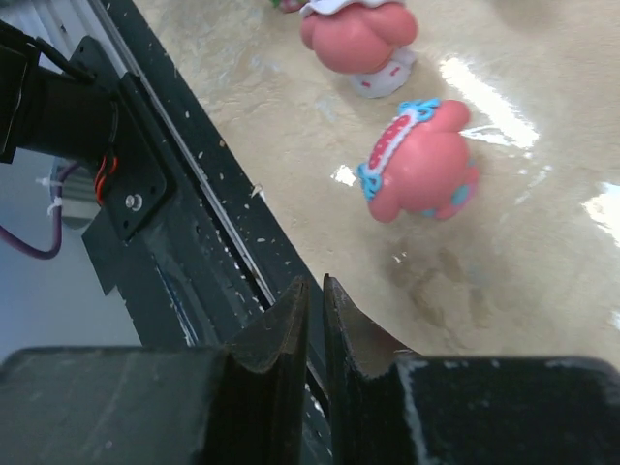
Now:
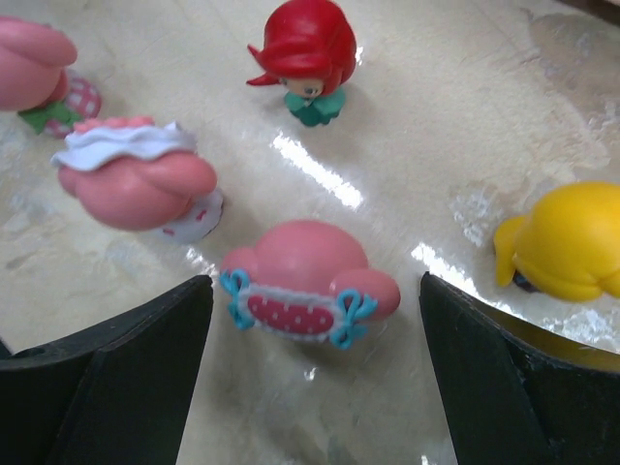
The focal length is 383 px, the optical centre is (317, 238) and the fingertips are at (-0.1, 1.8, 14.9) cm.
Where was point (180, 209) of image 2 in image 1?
[382, 60]
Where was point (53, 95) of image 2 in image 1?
out of view
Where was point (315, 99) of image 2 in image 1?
out of view
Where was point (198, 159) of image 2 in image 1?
[406, 10]
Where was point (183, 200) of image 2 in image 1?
[388, 48]
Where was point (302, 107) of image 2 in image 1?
out of view
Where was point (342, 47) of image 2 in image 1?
out of view
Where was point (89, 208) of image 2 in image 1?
[318, 51]
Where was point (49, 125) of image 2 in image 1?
[285, 1]
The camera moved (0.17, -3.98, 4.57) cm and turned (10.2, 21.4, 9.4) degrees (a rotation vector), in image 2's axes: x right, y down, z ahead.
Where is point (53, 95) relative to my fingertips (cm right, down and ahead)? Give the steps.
In image 1: out of view, so can't triangulate
Estimated depth ≈ 17.2 cm
Right of the camera ≈ -12.1 cm
Down from the camera ≈ -6.5 cm
From the fingertips = (right, down, depth) - fingertips = (-12.1, -6.5, 17.2) - (-0.1, 1.8, 14.9) = (-12.0, -8.3, 2.3) cm
Between the fingers? no
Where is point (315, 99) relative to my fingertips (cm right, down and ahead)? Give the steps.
In image 1: out of view, so can't triangulate
Estimated depth ≈ 16.0 cm
Right of the camera = (x - centre x) × depth / focal length = (315 - 317) × 16.0 / 383 = -0.1 cm
Down from the camera = (y - centre y) × depth / focal length = (99 - 238) × 16.0 / 383 = -5.8 cm
From the fingertips = (right, down, depth) - fingertips = (-0.1, -5.8, 16.0) - (-0.1, 1.8, 14.9) = (0.0, -7.6, 1.1) cm
Between the fingers? no
